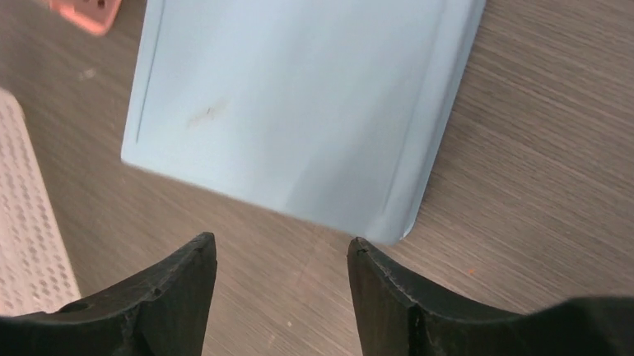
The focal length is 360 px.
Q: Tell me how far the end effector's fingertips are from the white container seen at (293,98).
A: 9.3 centimeters
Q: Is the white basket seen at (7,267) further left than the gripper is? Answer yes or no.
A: Yes
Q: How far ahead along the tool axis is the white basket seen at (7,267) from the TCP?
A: 6.2 centimeters
